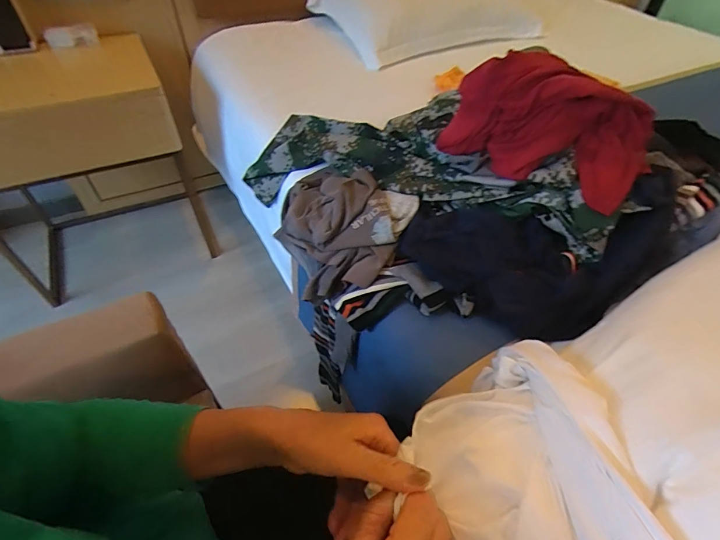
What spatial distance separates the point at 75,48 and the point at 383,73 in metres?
0.881

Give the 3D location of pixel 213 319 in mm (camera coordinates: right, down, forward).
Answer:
(-485, 163, 1265)

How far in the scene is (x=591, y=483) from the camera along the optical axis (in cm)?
25.6

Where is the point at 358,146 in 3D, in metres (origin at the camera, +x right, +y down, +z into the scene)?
(-0.003, -0.233, 0.721)

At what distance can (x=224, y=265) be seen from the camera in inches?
55.14

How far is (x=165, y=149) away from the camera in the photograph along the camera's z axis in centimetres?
102.2

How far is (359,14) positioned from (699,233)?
1020 mm

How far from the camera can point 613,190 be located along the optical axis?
498mm

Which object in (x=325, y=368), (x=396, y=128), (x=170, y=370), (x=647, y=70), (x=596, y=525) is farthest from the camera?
(x=647, y=70)

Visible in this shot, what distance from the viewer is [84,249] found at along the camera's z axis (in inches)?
53.56

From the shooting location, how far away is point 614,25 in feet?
4.687

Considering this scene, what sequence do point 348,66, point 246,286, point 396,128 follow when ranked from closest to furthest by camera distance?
1. point 396,128
2. point 348,66
3. point 246,286

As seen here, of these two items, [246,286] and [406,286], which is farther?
[246,286]

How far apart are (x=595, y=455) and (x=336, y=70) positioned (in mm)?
1144

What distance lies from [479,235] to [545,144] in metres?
0.158

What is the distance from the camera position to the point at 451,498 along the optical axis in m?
0.282

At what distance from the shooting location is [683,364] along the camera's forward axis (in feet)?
0.959

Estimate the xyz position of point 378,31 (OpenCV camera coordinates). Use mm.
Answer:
(55, -722, 1154)

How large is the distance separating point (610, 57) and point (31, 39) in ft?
6.328

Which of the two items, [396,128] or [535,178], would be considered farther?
[396,128]

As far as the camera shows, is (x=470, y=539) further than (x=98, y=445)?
No

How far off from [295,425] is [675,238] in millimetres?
606

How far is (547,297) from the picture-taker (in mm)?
505
